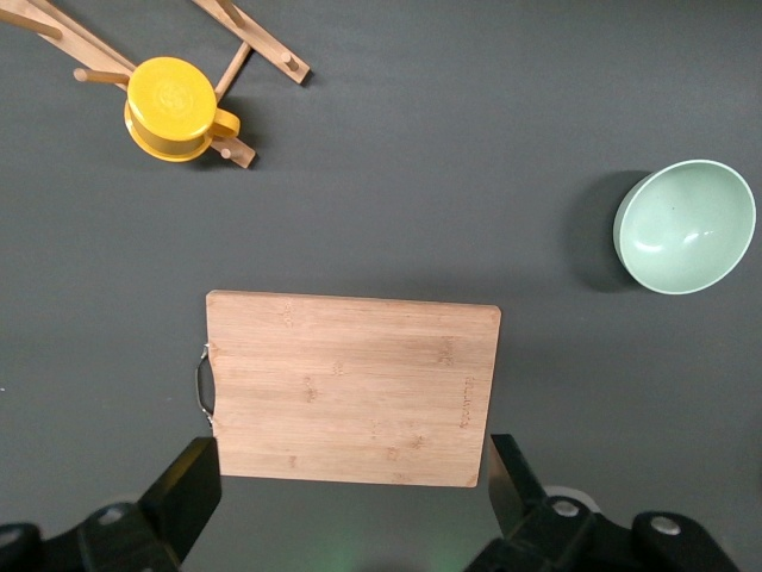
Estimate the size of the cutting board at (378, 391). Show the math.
True span ~ 32.5 cm
Opposite edges: (215, 382), (488, 397)
Span in the image = sqrt((488 - 215)**2 + (397 - 382)**2) = 273 px
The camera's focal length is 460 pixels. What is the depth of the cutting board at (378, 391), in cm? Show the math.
Distance from the camera = focal length * true span / span in the image = 460 * 32.5 / 273 = 54.8 cm
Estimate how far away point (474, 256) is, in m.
0.52
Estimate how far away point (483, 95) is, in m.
0.47
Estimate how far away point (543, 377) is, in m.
0.56
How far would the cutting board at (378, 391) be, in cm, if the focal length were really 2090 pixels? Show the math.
Distance from the camera = focal length * true span / span in the image = 2090 * 32.5 / 273 = 248.8 cm
